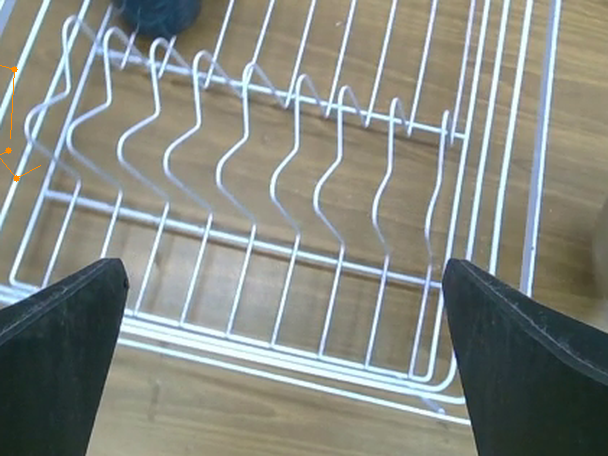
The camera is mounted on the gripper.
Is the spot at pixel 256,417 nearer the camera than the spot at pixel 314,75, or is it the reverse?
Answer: The spot at pixel 256,417 is nearer.
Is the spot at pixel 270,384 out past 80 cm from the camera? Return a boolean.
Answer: False
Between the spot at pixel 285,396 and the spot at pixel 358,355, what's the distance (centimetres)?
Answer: Looks like 5.6 cm.
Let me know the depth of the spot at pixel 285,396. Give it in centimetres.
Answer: The depth is 37.9 cm.
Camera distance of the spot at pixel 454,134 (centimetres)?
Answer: 42.9 cm or so.
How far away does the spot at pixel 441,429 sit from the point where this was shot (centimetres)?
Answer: I'd estimate 38.4 cm.
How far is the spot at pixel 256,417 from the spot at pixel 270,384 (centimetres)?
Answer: Around 2.3 cm, point to point.
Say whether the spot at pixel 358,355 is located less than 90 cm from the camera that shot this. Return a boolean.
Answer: True
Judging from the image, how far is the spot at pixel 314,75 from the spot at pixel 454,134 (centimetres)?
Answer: Straight line: 11.7 cm.
